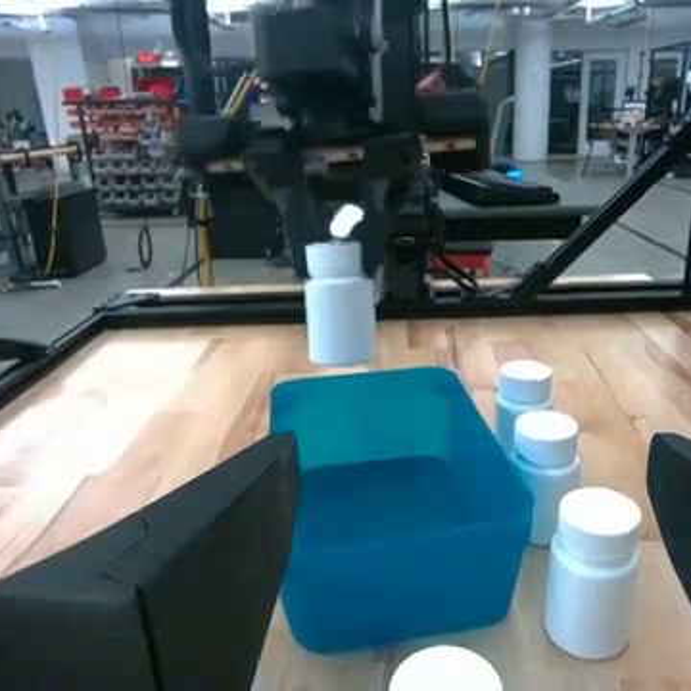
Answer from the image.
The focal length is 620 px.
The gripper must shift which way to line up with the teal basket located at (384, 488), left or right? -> From what I can see, left.
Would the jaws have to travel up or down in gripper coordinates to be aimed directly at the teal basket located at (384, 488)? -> It's down in the gripper's frame.
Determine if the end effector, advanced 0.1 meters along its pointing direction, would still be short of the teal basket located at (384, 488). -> yes
